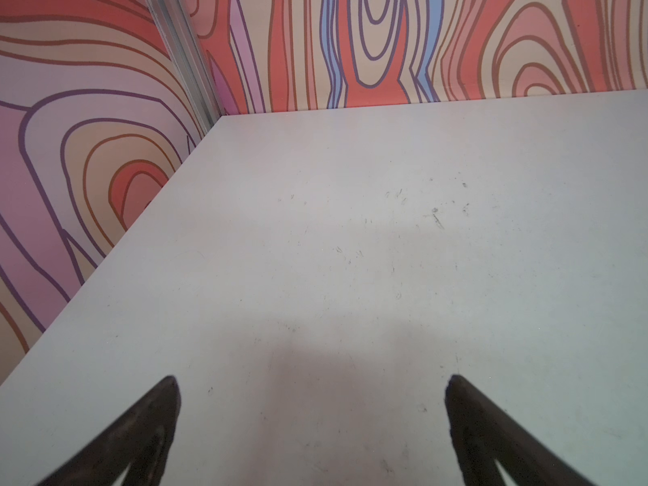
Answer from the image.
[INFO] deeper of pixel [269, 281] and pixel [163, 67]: pixel [163, 67]
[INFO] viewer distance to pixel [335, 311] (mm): 193
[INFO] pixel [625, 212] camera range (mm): 216
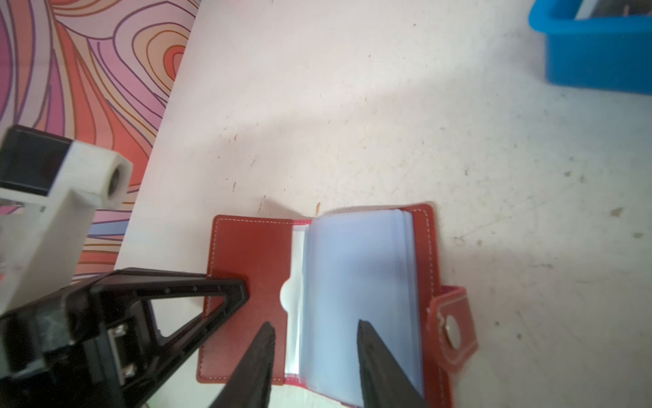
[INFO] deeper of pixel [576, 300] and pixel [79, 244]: pixel [79, 244]
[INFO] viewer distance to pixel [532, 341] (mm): 94
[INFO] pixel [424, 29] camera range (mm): 163
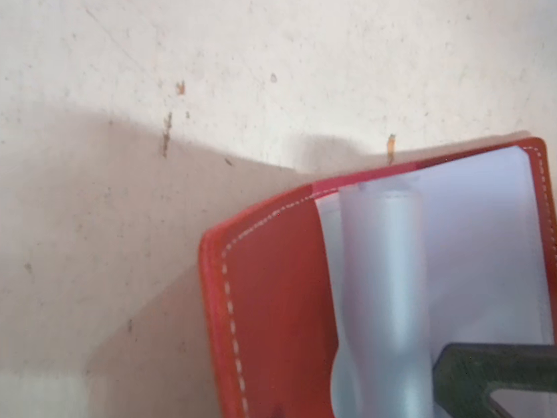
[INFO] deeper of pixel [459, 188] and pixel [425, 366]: pixel [459, 188]
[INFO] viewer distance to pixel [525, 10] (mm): 165
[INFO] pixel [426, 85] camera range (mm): 142
